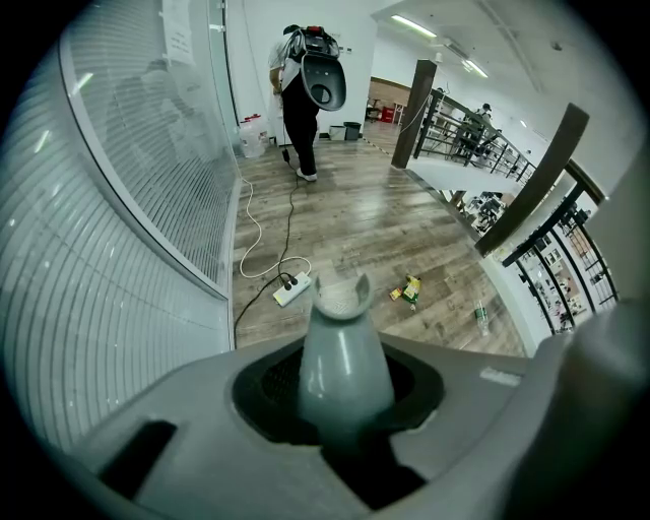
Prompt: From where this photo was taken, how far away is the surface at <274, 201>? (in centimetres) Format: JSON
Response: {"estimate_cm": 120.2}

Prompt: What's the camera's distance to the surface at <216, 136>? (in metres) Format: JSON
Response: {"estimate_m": 0.801}

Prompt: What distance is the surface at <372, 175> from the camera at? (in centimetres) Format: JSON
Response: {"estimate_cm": 153.8}

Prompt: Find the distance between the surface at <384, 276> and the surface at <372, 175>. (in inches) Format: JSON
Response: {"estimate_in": 48.9}

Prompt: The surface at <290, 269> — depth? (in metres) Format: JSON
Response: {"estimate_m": 0.857}

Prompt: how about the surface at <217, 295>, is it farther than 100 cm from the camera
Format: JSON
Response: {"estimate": false}

